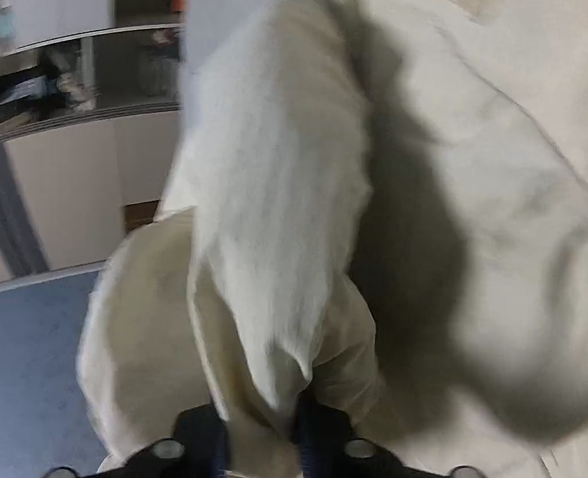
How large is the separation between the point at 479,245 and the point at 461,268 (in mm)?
14

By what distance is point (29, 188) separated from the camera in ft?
4.227

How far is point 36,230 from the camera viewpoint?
1460 mm

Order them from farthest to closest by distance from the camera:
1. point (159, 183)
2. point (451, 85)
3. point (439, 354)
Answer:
point (159, 183) > point (439, 354) > point (451, 85)

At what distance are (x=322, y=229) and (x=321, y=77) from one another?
0.203 ft

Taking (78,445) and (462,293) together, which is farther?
(78,445)

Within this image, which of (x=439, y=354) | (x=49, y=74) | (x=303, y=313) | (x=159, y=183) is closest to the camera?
(x=303, y=313)

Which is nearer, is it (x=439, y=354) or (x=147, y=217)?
(x=439, y=354)

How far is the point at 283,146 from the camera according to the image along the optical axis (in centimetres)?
10.4

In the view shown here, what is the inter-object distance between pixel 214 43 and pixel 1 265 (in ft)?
5.930

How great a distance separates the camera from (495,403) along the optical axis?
4.39 inches

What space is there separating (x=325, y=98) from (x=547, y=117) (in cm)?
7.5

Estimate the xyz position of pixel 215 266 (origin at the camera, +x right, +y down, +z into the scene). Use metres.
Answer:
(-0.024, 0.008, 0.107)

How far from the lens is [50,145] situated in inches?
47.59

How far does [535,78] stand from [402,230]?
3.44 inches

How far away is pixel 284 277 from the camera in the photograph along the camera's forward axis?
9.8 cm

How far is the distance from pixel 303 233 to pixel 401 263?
0.074 m

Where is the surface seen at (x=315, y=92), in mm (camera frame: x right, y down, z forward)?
(8, -51, 117)

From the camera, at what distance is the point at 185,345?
11.9 centimetres

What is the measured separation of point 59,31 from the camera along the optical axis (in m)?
0.963

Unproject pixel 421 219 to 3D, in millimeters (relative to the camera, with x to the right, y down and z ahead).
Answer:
(53, -9, 141)

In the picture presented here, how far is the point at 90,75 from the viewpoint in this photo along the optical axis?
3.955 ft

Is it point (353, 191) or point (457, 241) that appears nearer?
point (353, 191)
